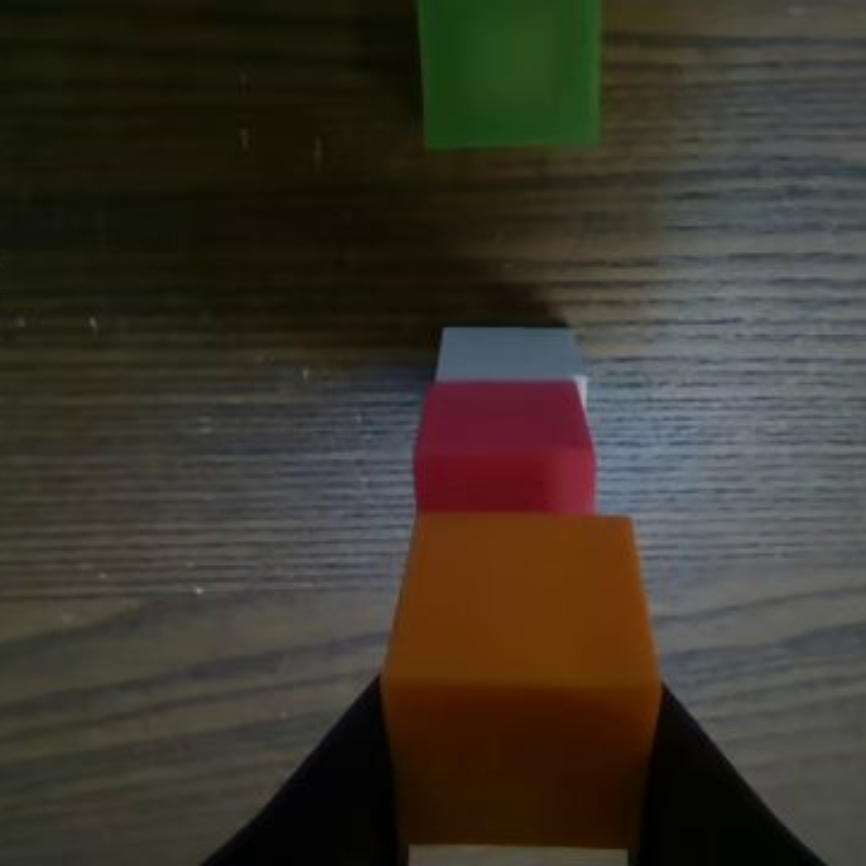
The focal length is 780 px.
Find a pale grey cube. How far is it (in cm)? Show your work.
Location: (513, 359)
Opposite edges: (438, 349), (581, 361)
Size in pixels = √((581 - 438)² + (361 - 349)²) = 144 px
Physical size ≈ 2.7 cm
Depth = focal length · physical size / size in pixels = 780 · 2.7 / 144 = 14.6 cm
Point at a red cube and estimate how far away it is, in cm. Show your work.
Location: (506, 451)
Opposite edges: (417, 447), (592, 447)
Size in pixels = 592 - 417 = 175 px
Physical size ≈ 2.4 cm
Depth = focal length · physical size / size in pixels = 780 · 2.4 / 175 = 10.7 cm
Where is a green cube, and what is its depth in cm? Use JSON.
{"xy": [513, 70], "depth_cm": 11.0}
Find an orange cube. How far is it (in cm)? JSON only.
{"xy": [520, 650], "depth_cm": 7.6}
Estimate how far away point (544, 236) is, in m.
0.146
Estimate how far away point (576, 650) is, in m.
0.077
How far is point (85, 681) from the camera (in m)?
0.188
